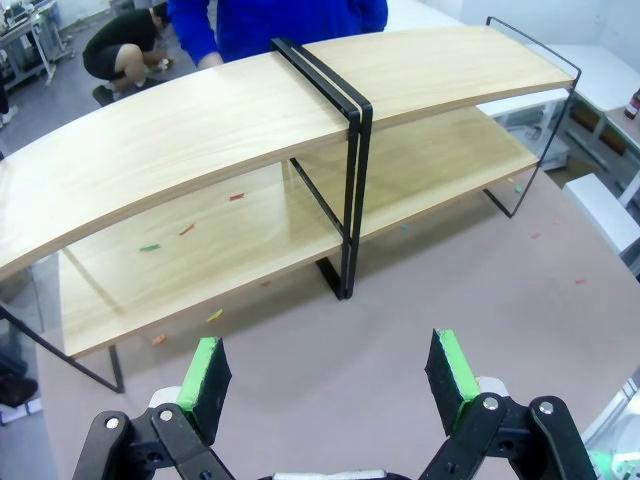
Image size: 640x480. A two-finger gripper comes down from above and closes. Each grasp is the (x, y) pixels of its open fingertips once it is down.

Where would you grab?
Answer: [[292, 93], [347, 70]]

